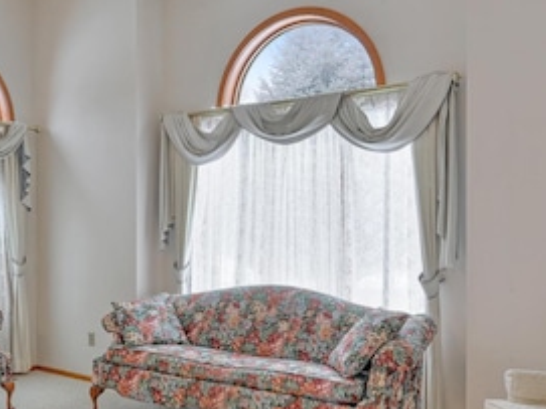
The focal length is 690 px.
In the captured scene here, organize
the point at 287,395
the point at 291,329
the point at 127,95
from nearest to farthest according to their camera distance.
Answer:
the point at 287,395, the point at 291,329, the point at 127,95

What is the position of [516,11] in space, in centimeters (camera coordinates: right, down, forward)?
(130, -105, 412)

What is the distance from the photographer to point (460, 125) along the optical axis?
4548 mm

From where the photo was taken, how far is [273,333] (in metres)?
4.74

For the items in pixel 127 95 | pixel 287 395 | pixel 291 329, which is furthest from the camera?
pixel 127 95

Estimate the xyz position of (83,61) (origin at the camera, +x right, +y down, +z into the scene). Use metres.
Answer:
(-1.70, -1.28, 6.05)

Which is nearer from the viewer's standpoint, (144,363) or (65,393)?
(144,363)

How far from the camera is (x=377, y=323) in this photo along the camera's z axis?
13.0ft

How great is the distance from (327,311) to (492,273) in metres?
1.06

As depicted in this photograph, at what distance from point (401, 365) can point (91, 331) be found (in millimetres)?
3109

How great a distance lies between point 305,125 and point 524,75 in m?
1.48

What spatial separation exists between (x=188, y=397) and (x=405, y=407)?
130cm

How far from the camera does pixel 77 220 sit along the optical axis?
6.03 m

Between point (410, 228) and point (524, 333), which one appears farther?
point (410, 228)

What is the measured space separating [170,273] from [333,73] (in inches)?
83.4

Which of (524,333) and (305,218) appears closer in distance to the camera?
(524,333)

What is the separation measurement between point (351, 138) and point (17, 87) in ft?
10.6

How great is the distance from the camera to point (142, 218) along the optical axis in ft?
18.8

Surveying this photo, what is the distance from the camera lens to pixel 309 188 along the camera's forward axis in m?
5.14

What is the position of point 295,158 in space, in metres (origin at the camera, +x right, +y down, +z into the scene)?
(0.14, -0.34, 5.21)

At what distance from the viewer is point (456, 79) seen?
4555mm

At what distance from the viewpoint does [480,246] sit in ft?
13.7

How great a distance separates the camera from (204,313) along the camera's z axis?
506 centimetres
